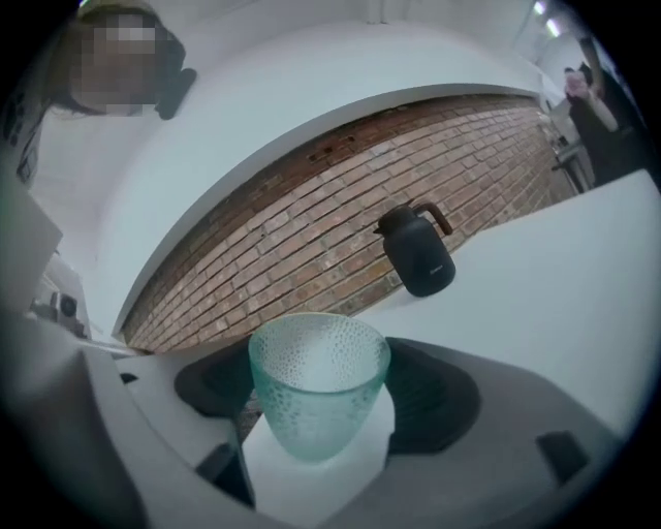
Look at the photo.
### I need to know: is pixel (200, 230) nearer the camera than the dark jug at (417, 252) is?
no

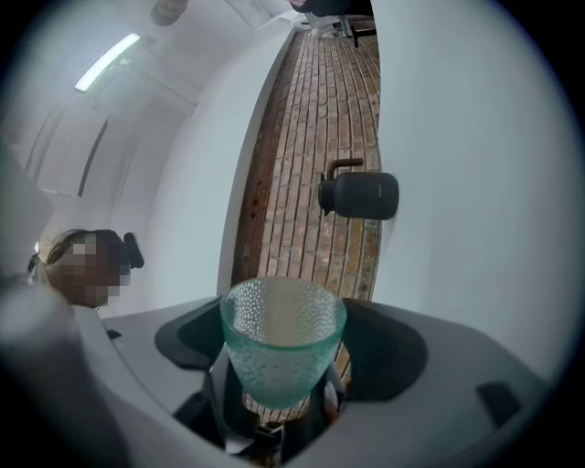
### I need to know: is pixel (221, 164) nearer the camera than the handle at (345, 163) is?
no

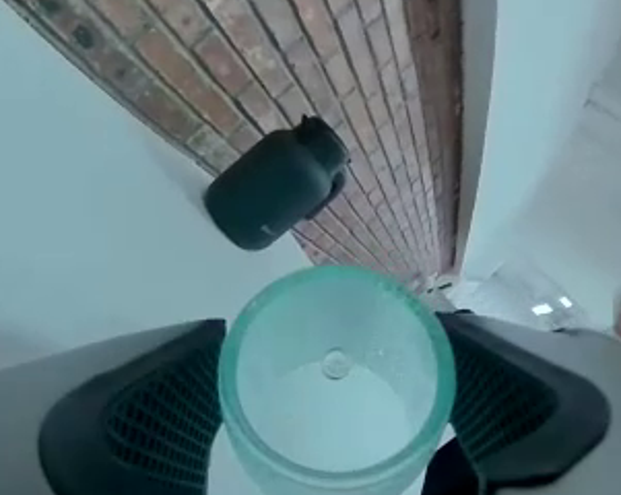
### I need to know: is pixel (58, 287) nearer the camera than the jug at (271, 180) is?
yes

